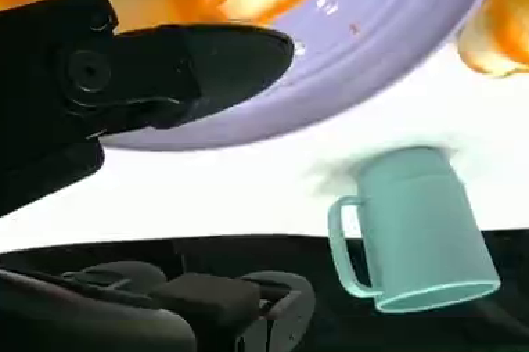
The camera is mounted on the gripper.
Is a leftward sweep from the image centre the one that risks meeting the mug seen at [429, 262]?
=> No
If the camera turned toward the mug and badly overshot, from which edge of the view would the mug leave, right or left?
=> Left
